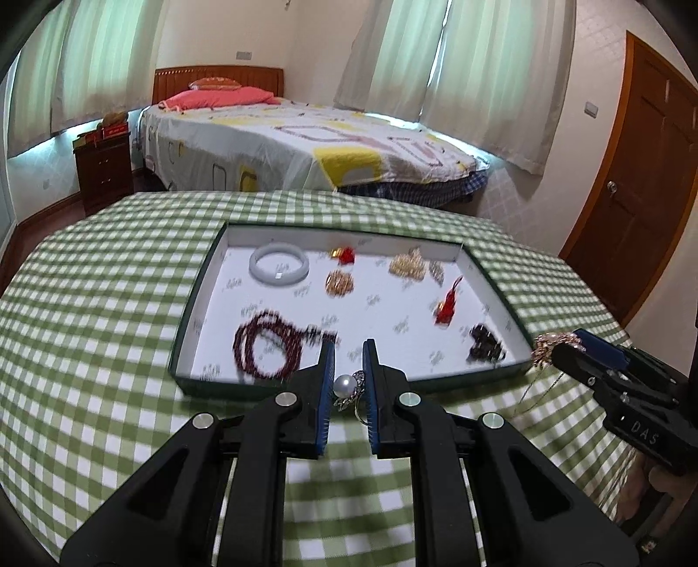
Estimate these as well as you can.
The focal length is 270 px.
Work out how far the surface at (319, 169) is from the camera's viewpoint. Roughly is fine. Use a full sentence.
The surface at (319, 169) sits 51 cm from the camera.
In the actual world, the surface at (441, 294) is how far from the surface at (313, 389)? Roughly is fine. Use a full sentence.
The distance from the surface at (441, 294) to the surface at (313, 389) is 27 cm.
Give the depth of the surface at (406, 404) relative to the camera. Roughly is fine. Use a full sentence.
The distance between the lens and the surface at (406, 404) is 8 cm.
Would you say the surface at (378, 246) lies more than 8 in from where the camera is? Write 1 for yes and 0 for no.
1
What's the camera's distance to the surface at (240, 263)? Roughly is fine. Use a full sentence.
The estimated depth of the surface at (240, 263) from the camera is 30 cm.
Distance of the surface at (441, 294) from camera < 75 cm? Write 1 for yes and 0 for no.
1
